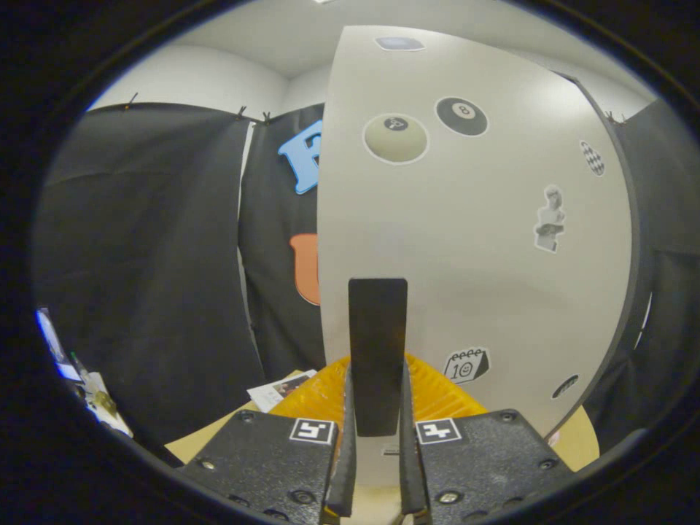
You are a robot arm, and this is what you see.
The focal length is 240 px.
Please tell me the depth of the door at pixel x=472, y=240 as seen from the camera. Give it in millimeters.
about 169 millimeters
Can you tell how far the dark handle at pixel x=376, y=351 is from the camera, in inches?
about 5.3 inches
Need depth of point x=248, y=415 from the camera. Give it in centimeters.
about 6.9 centimeters
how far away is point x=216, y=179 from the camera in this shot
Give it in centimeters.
about 81.1 centimeters
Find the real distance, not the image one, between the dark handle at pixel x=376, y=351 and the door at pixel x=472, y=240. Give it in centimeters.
about 11.9 centimeters
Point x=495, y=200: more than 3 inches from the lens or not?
yes
